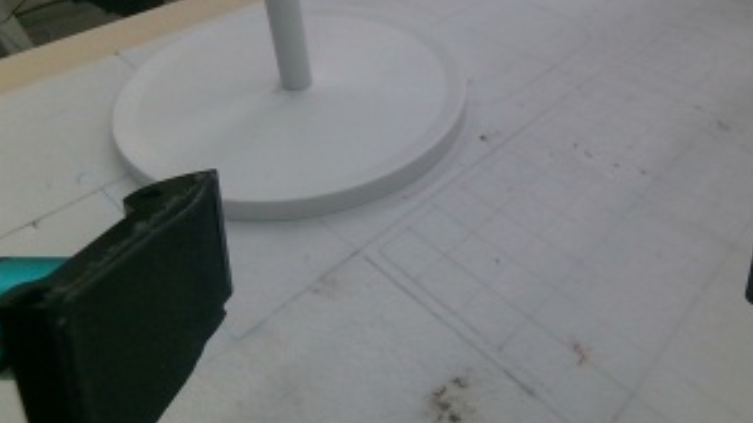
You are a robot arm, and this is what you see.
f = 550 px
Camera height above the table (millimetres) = 200
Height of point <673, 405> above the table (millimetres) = 0
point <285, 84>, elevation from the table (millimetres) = 15
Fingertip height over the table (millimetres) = 119
